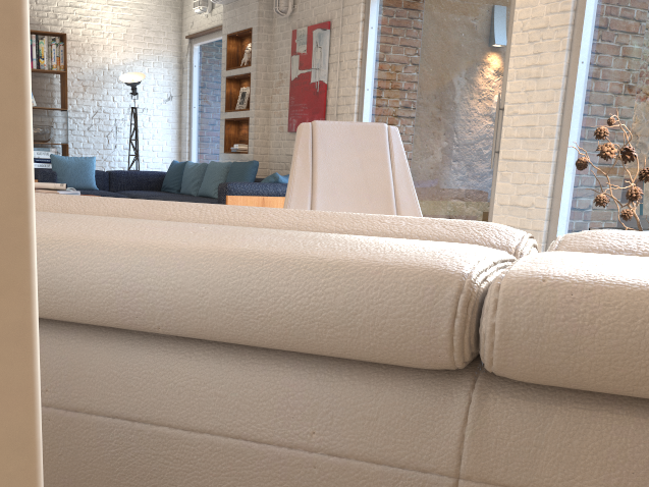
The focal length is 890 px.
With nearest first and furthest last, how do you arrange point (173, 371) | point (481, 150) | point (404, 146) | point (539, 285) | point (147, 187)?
point (539, 285)
point (173, 371)
point (481, 150)
point (404, 146)
point (147, 187)

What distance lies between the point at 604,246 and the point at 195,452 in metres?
0.47

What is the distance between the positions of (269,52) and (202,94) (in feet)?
7.49

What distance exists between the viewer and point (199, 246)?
2.75 feet

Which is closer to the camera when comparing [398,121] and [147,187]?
[398,121]

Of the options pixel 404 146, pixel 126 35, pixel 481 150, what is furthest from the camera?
pixel 126 35

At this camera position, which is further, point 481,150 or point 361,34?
point 361,34

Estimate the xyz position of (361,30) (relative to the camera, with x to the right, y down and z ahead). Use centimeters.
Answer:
(30, -179, 817)

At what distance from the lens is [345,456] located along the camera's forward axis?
2.57ft

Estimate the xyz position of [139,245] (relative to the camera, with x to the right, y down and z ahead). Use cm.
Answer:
(-18, 0, 86)

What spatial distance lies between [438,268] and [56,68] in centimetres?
1098

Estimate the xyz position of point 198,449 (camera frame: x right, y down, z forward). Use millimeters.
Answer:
(-122, 198, 837)

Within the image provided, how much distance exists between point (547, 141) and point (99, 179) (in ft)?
20.2

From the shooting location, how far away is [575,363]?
700 millimetres

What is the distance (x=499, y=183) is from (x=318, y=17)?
10.4 ft

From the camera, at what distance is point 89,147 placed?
11611 millimetres

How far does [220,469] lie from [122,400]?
0.13 m

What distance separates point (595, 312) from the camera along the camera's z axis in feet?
2.28

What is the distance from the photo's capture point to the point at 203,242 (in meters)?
0.85

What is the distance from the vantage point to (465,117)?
22.9ft

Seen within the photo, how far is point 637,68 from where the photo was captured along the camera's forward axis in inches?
220

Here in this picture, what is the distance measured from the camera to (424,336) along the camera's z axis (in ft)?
2.43

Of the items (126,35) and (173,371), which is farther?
(126,35)
